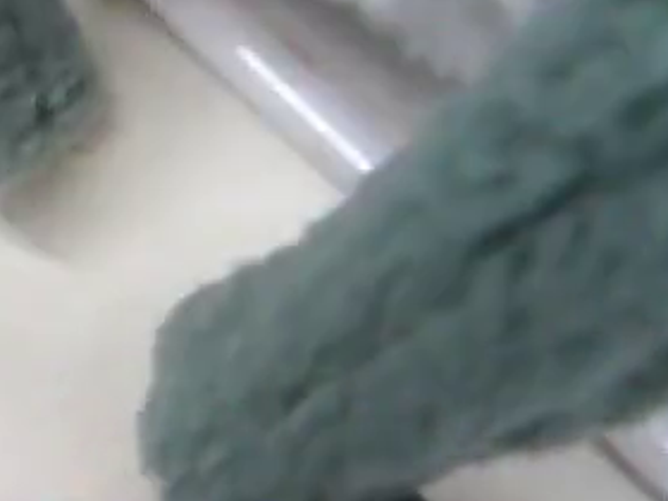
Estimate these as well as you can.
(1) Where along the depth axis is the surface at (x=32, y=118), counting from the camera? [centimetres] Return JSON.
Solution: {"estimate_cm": 13.7}
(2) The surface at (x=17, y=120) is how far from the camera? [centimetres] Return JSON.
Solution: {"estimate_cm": 13.5}
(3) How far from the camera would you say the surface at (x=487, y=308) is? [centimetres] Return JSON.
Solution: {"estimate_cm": 7.8}
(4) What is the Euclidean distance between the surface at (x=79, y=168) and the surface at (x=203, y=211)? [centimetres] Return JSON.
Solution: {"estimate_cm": 1.9}
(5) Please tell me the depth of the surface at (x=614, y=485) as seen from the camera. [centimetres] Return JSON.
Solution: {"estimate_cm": 14.4}
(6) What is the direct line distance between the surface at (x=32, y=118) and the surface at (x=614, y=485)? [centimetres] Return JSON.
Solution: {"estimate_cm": 8.1}
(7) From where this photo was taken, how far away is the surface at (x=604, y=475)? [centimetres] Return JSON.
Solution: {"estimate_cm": 14.4}
